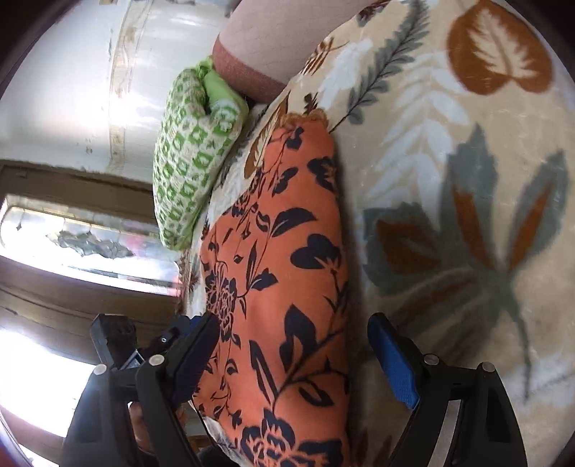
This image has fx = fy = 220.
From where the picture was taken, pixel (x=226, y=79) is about 388 mm away.
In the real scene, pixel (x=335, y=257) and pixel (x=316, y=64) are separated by 338 mm, point to point.
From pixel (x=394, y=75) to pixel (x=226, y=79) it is 428 mm.
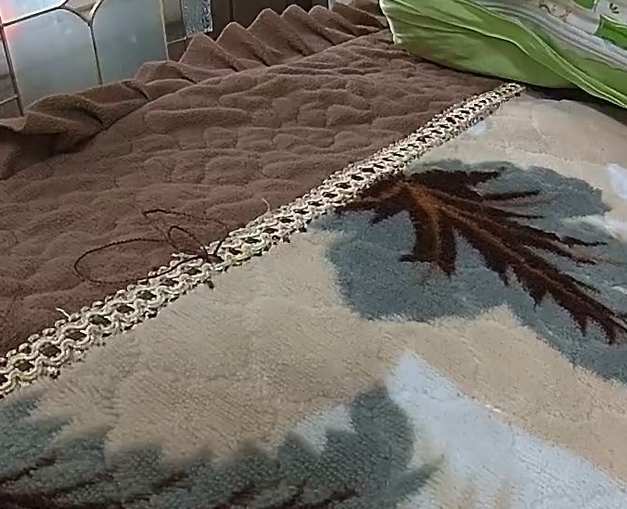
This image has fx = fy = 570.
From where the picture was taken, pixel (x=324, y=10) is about 361 mm away.
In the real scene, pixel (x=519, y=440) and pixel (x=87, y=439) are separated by 109 mm, point to point.
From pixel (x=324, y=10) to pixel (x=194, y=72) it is 127 mm.
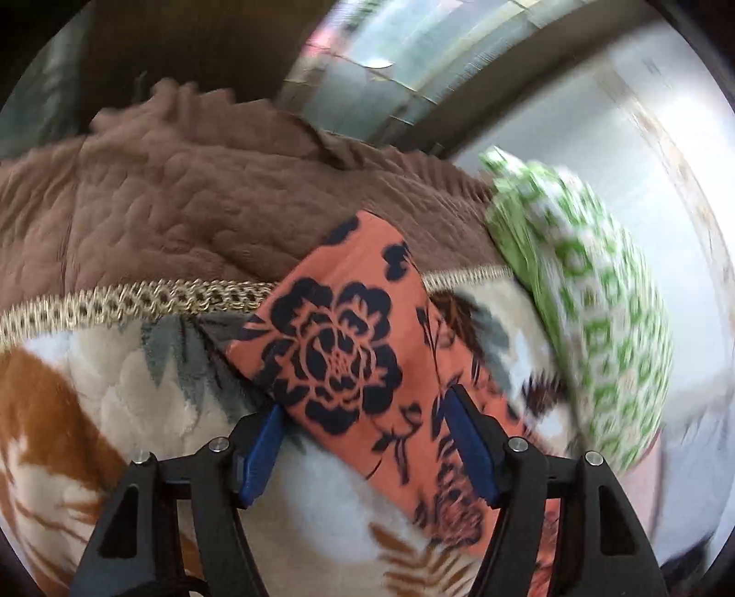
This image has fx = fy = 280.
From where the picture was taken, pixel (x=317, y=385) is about 113 mm away.
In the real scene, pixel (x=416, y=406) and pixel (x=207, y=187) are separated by 149 mm, point to point.
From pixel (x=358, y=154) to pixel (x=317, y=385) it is 174 mm.
